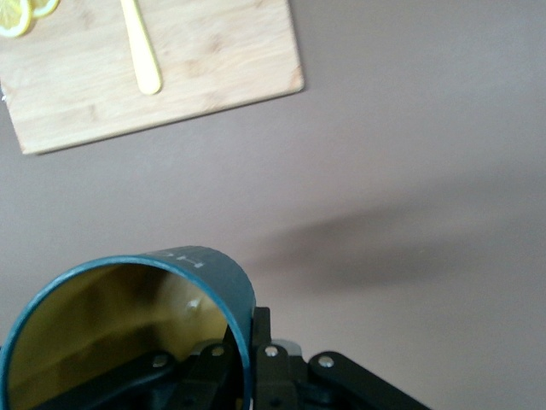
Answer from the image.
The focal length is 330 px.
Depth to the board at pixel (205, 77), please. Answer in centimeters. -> 35.6 cm
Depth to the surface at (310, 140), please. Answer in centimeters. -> 36.8 cm
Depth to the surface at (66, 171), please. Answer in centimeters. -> 39.4 cm
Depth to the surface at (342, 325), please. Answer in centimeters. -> 39.5 cm
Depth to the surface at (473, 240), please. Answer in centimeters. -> 36.9 cm
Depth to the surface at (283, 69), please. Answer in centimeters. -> 34.9 cm
